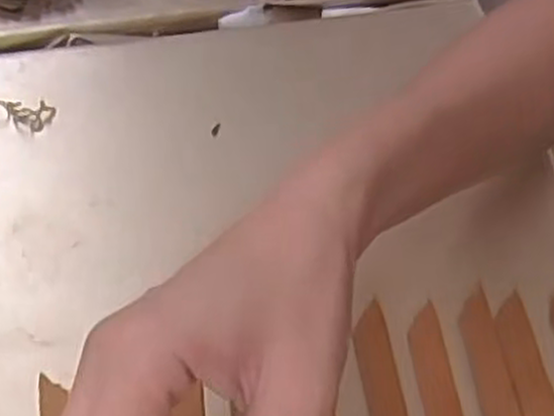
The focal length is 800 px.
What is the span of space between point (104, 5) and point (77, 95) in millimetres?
74

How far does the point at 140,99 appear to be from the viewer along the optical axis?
1.488 ft

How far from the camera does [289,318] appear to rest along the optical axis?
23.4 cm

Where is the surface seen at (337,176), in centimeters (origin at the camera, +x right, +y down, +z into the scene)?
(2.0, -1.1, 27.6)

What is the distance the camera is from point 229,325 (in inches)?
8.98

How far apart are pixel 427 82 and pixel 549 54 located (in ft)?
0.198

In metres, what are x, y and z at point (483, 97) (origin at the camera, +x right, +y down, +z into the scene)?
(0.083, -0.045, 0.325)

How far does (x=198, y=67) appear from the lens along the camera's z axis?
466 millimetres

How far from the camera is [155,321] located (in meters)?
0.223

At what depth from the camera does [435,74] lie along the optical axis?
0.335 m

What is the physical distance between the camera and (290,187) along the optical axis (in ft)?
0.909

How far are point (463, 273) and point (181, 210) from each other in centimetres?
14.4

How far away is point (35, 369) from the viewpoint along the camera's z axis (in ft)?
1.182

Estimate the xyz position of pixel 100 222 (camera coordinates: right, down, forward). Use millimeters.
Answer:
(-89, 7, 406)

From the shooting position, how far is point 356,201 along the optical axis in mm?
268

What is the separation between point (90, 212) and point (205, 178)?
0.202ft
